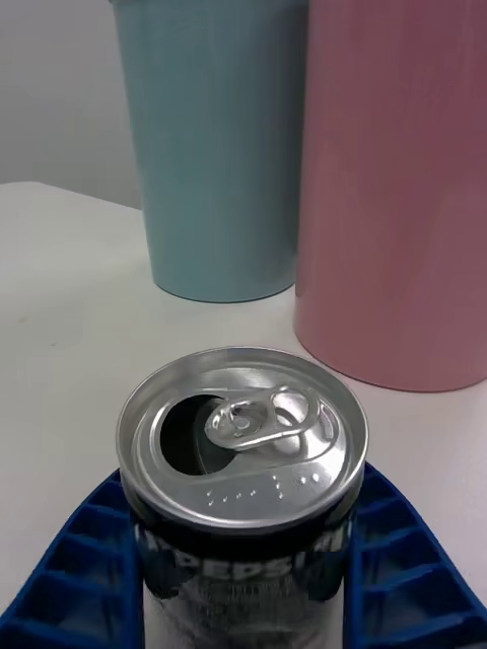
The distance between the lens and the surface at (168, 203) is 0.32 m.
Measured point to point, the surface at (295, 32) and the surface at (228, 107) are 0.06 m apart.
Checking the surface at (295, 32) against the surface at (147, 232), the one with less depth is the surface at (295, 32).
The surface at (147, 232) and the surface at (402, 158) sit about 0.24 m from each other.
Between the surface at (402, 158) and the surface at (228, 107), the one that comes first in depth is the surface at (402, 158).
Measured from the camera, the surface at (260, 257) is 0.33 m away.
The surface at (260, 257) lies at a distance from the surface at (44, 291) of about 0.20 m.
